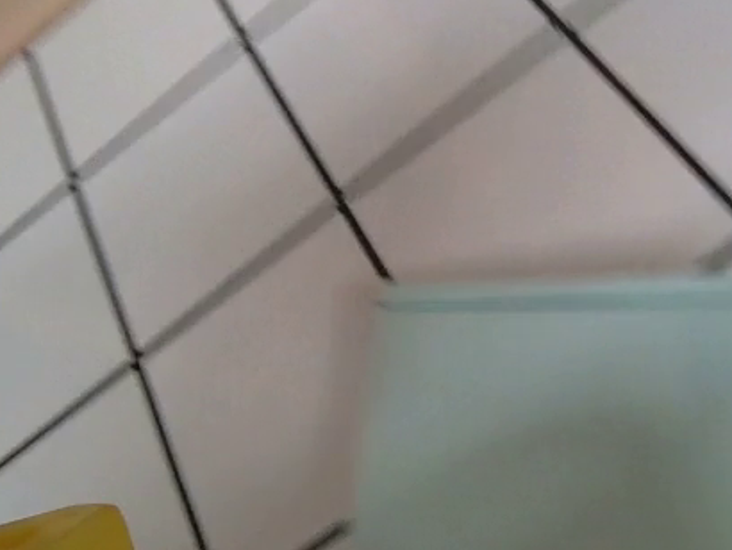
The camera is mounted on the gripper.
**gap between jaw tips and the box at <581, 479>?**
4.3 inches

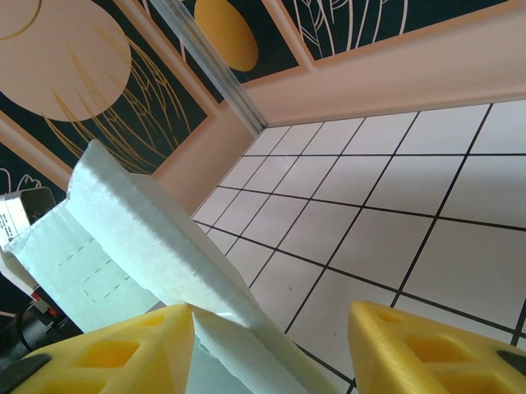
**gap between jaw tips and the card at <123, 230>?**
1.9 inches

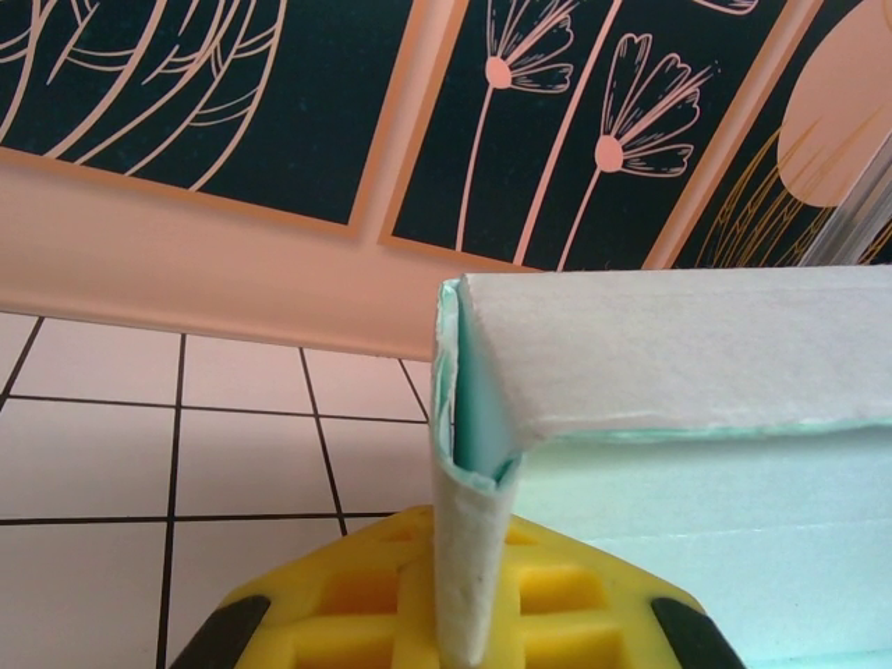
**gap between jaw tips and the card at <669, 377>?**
2.1 inches

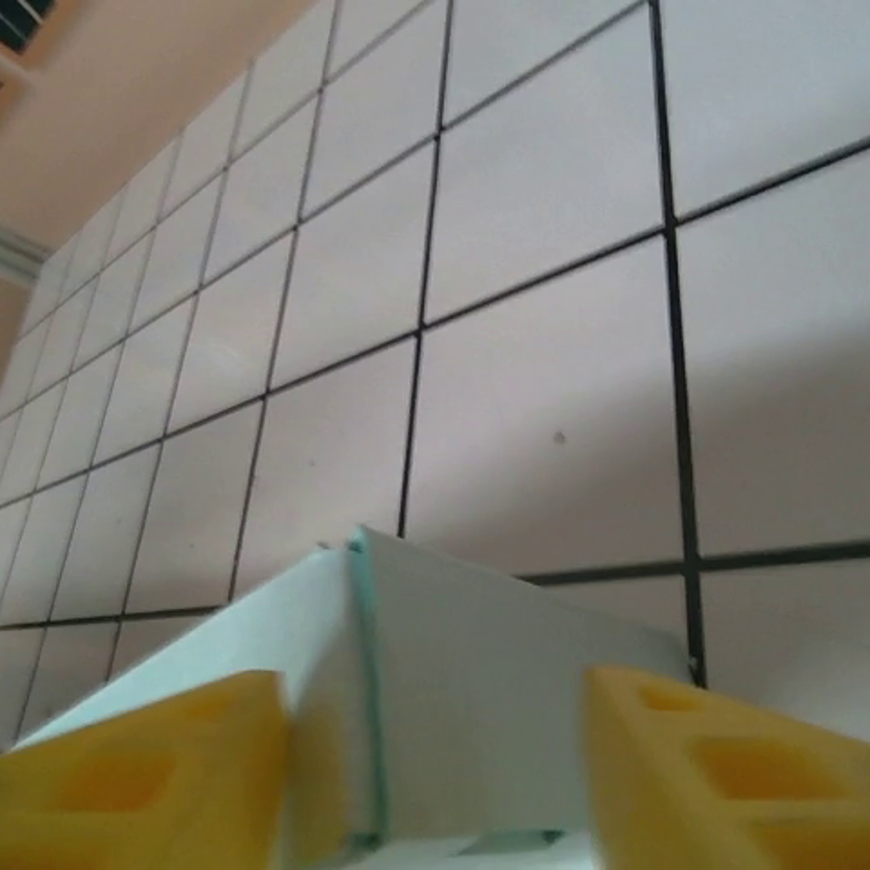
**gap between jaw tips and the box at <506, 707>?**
0.6 inches

